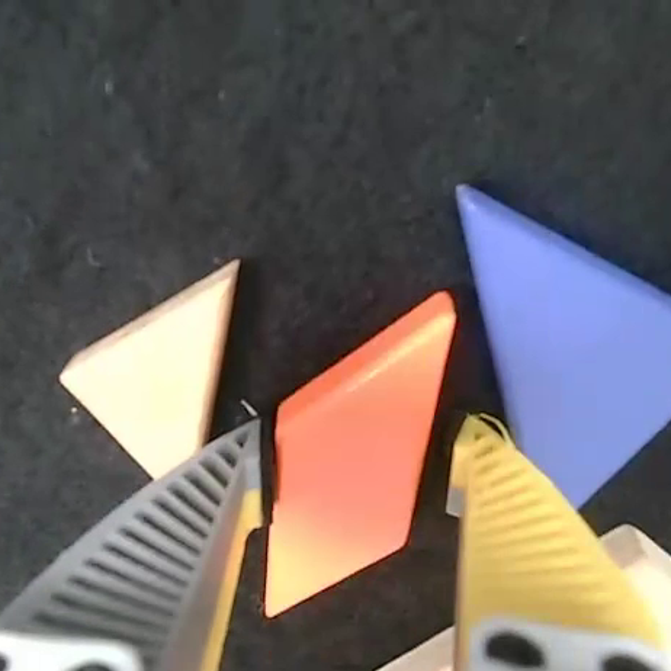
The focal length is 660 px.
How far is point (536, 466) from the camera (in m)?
0.108
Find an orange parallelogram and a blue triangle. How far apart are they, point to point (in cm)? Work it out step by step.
Orange parallelogram: pixel (356, 450), depth ≈ 10.7 cm
Blue triangle: pixel (572, 356), depth ≈ 9.6 cm
Offset in the image plane ≈ 3.4 cm
Depth offset = 10.7 - 9.6 = 1.1 cm
Straight-line distance = √(offset in the image plane² + depth offset²) = √(3.4² + 1.1²) = 3.6 cm
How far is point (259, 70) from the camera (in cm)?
8.4
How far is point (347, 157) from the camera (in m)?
0.089
